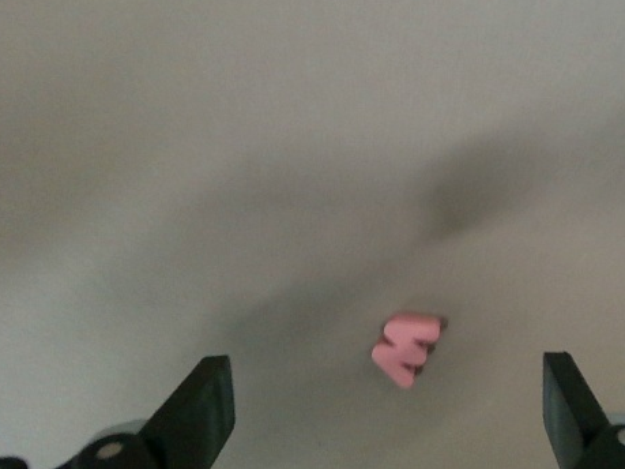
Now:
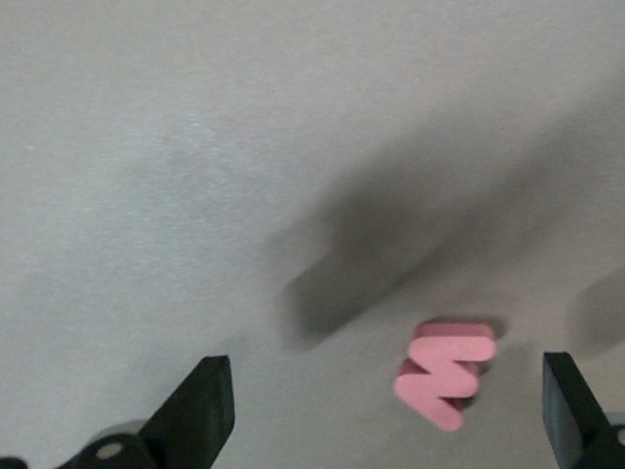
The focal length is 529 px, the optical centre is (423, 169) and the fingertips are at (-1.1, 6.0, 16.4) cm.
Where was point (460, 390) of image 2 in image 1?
[416, 360]
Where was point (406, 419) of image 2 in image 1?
[377, 377]
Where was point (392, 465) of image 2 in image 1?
[363, 410]
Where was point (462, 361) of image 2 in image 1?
[419, 340]
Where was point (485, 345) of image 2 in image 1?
[435, 330]
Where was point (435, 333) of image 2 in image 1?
[403, 319]
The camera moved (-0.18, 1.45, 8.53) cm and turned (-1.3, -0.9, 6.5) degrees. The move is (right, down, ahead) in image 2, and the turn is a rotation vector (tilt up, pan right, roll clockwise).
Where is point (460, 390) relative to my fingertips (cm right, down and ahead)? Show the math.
In image 1: (416, 360)
Lens distortion: small
Without the rotation = (416, 360) rotated by (1.3, 0.9, -6.5) degrees = (445, 346)
Shift in y = 346 - 390 = -44 px
Pixels from centre = 346 - 169 = 177 px
Depth = (focal length × move down - pixels from centre × move ahead) / shift = (529 × 1.45 - 177 × 8.53) / (-44) = (767.05 - 1509.81) / (-44) = -742.76 / (-44) = 16.9 cm
Right of the camera = (x - centre x) × depth / focal length = (460 - 423) × 16.9 / 529 = 1.2 cm
Down from the camera = (y - centre y) × depth / focal length = (390 - 169) × 16.9 / 529 = 7.1 cm
From the fingertips = (right, down, depth) - fingertips = (1.2, 7.1, 16.9) - (-1.1, 6.0, 16.4) = (2.3, 1.1, 0.5) cm
Is that point where the fingertips would close? maybe
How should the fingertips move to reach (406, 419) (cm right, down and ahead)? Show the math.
In image 1: (377, 377)
Lens distortion: small
Without the rotation = (377, 377) rotated by (1.3, 0.9, -6.5) degrees = (409, 366)
Shift in y = 366 - 419 = -53 px
Pixels from centre = 366 - 169 = 197 px
Depth = (focal length × move down - pixels from centre × move ahead) / shift = (529 × 1.45 - 197 × 8.53) / (-53) = (767.05 - 1680.41) / (-53) = -913.36 / (-53) = 17.2 cm
Right of the camera = (x - centre x) × depth / focal length = (406 - 423) × 17.2 / 529 = -0.6 cm
Down from the camera = (y - centre y) × depth / focal length = (419 - 169) × 17.2 / 529 = 8.1 cm
From the fingertips = (right, down, depth) - fingertips = (-0.6, 8.1, 17.2) - (-1.1, 6.0, 16.4) = (0.5, 2.1, 0.8) cm
Is that point where the fingertips would close? no
